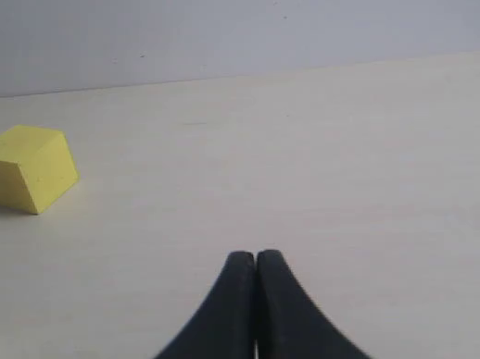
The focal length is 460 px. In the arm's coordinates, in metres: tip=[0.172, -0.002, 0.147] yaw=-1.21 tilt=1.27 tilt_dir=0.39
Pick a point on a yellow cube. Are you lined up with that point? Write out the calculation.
Yellow cube: pixel (25, 167)
Going straight down, the gripper lands: below the image
Offset right in the image ≈ -0.213 m
Offset up in the image ≈ 0.251 m
Image right, in the arm's axes = (cos(yaw), sin(yaw)) = (cos(-1.21), sin(-1.21)) = (0.353, -0.936)
Image up, in the arm's axes = (-sin(yaw), cos(yaw)) = (0.936, 0.353)
Move = offset right × image right + offset up × image up = -0.213 × (0.353, -0.936) + 0.251 × (0.936, 0.353) = (0.160, 0.288) m
Target = tip + move = (0.172, -0.002) + (0.160, 0.288) = (0.332, 0.286) m
Length of the move = √(0.160² + 0.288²) = 0.329 m
Lined up (within 0.02 m)? 0.329 ≥ 0.02, so no
